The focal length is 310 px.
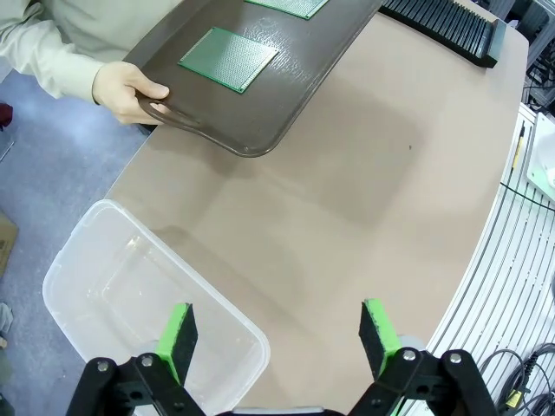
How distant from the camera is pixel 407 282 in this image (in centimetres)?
44.4

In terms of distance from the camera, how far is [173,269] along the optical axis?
46.9 cm

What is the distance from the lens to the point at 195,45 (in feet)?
1.269

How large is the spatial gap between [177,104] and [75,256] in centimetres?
28.2

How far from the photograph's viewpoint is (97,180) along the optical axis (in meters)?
1.486

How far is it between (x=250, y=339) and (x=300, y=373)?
91 mm

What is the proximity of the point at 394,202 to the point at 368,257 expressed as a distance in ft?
0.325

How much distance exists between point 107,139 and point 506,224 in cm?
182.6

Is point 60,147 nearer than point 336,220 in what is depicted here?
No

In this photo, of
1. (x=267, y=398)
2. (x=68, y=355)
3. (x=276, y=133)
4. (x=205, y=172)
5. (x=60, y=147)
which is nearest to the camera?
(x=276, y=133)

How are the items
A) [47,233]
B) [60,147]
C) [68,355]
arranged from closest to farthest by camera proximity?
[68,355], [47,233], [60,147]

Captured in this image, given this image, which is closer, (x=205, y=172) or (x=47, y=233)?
(x=205, y=172)

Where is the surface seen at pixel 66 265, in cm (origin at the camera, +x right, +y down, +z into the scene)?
(-33.0, 8.4, 40.4)

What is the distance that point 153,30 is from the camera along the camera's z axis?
15.23 inches

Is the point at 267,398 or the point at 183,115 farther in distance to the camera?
the point at 267,398

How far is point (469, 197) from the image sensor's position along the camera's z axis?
47.0 cm

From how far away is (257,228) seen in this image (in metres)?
0.480

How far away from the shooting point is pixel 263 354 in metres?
0.339

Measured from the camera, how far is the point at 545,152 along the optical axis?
583mm

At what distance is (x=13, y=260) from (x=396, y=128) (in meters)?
2.091

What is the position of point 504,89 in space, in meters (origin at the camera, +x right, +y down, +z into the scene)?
(0.497, -0.268, 0.522)

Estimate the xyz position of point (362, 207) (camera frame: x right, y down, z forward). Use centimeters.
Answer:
(13.1, -0.6, 47.8)

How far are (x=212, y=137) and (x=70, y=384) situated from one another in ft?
5.560
